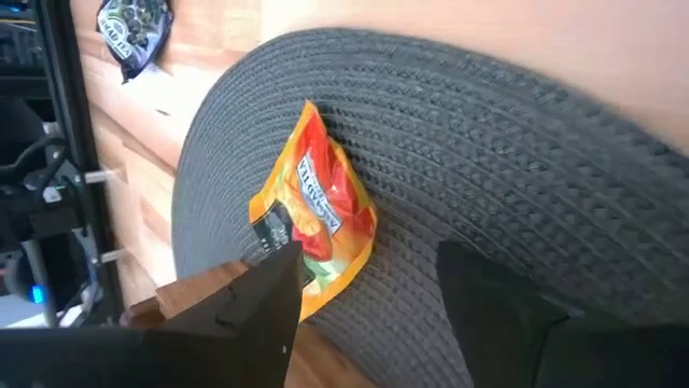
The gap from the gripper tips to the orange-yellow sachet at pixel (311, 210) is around 3 centimeters.
